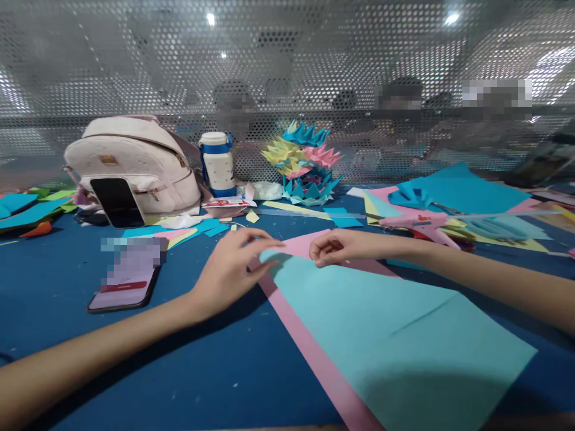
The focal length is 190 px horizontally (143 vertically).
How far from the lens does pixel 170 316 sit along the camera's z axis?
183 millimetres

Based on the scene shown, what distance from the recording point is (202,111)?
8.826ft

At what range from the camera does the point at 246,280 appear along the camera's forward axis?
223mm

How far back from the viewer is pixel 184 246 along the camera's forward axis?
0.341 meters

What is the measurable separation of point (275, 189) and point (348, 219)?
0.217m

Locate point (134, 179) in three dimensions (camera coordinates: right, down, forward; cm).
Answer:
(-32.0, -9.9, 33.8)

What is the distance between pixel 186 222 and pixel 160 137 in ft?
0.807

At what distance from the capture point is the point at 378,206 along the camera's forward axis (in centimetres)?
54.5

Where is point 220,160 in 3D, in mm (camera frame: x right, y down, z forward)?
(-166, -180, 435)

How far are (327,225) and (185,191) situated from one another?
0.362m

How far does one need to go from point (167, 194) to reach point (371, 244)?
0.417 metres

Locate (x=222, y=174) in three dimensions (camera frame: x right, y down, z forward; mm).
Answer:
(-168, -141, 461)

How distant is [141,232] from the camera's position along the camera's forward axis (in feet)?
1.175

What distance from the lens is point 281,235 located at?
403 millimetres

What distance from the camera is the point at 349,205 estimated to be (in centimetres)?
54.1

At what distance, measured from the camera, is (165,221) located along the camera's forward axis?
391 millimetres

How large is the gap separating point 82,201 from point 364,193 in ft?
2.390

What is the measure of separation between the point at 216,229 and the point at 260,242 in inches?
7.90
